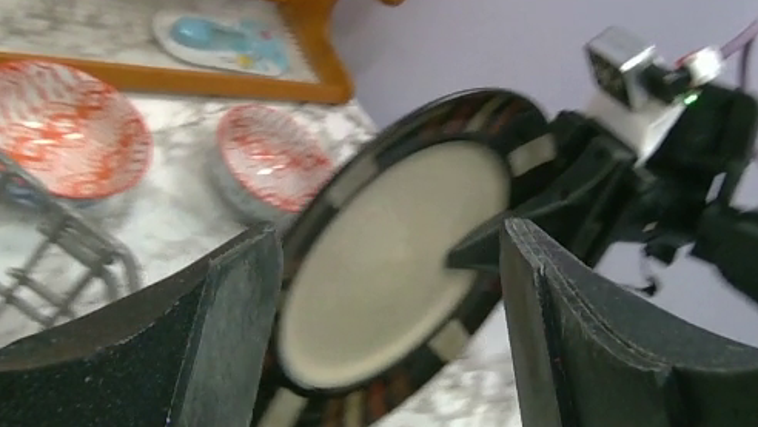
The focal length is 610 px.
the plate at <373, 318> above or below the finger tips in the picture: below
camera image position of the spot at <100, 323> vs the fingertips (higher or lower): lower
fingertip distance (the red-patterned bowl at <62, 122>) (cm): 40.3
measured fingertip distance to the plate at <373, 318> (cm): 21.0
